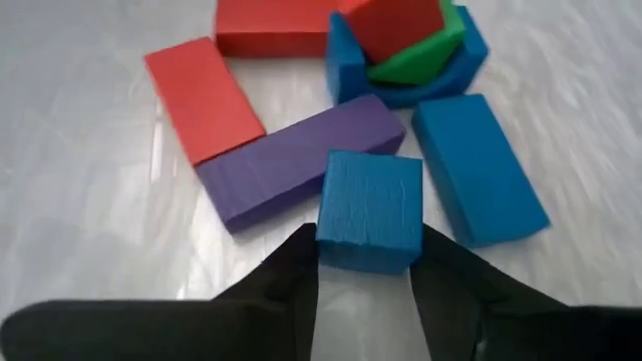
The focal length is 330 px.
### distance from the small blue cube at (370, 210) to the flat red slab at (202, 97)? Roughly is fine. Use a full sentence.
The segment joining the small blue cube at (370, 210) and the flat red slab at (202, 97) has a length of 81 mm.

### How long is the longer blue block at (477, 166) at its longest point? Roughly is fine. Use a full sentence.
End to end, the longer blue block at (477, 166) spans about 59 mm.

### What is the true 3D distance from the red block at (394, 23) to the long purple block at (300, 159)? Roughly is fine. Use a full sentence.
As the crow flies, the red block at (394, 23) to the long purple block at (300, 159) is 57 mm.

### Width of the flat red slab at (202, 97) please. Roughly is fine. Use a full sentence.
The flat red slab at (202, 97) is roughly 29 mm across.

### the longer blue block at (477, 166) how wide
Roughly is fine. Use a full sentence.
In reality, the longer blue block at (477, 166) is 31 mm wide.

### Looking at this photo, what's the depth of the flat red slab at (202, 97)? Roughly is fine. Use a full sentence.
Measured from the camera, the flat red slab at (202, 97) is 125 mm away.

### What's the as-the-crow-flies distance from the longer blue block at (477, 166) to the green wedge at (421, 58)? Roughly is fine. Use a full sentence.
Going straight from the longer blue block at (477, 166) to the green wedge at (421, 58) covers 45 mm.

